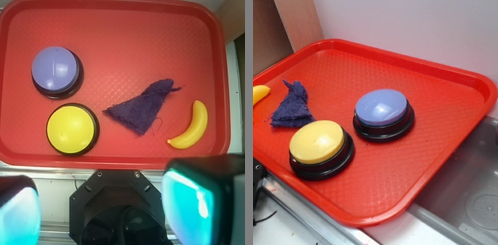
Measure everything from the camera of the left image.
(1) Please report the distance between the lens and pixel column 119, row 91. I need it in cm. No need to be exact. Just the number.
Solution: 29
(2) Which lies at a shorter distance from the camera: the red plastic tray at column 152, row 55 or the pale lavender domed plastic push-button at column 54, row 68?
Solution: pale lavender domed plastic push-button
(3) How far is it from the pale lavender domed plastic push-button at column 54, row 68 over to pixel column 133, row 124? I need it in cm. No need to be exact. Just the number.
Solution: 15
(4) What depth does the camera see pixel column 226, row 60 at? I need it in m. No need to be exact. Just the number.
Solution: 0.30
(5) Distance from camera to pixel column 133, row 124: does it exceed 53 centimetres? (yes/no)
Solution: no
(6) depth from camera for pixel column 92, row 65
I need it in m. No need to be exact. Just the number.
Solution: 0.29
